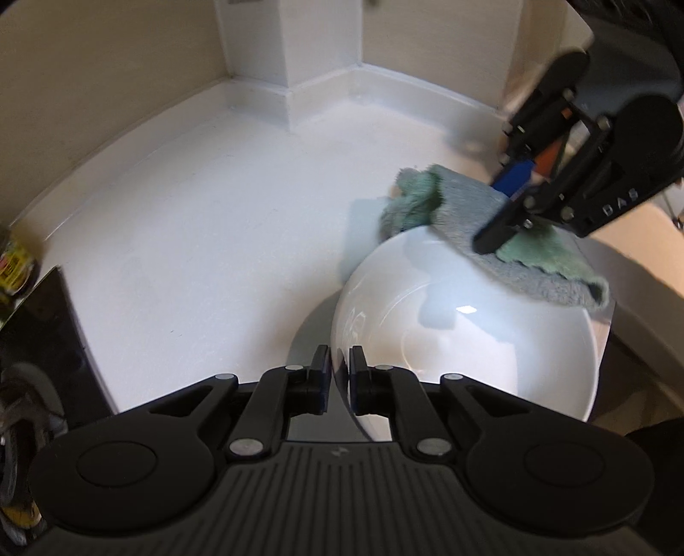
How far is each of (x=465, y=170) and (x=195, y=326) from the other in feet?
1.337

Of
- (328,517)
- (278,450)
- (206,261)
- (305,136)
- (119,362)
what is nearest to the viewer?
(328,517)

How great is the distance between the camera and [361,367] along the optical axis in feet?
0.374

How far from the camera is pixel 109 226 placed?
1.220ft

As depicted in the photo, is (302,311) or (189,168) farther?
(189,168)

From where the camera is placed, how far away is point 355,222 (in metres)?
0.360

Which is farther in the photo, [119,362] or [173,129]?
[173,129]

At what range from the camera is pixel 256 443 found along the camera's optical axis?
0.060 m

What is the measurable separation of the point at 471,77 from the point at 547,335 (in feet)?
1.383

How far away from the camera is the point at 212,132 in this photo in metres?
0.497

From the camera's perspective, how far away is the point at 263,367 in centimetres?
26.5

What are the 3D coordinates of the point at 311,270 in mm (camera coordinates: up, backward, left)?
(10, -323, 32)

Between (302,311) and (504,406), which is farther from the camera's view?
(302,311)

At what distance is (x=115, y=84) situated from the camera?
33.7cm

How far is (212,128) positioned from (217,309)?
15.29 inches

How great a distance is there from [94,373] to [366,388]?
0.307m

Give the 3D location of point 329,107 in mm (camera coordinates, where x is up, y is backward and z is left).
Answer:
(321, -527, 26)

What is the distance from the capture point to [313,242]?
344mm

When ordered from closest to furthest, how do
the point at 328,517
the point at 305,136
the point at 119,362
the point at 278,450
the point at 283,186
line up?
the point at 328,517
the point at 278,450
the point at 119,362
the point at 283,186
the point at 305,136

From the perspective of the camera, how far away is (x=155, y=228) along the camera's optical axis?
0.366m

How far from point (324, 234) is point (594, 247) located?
1.224 feet

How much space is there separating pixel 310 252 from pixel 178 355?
0.172 m

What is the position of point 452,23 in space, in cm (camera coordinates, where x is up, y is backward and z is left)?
(39.9, -34.9, -16.9)
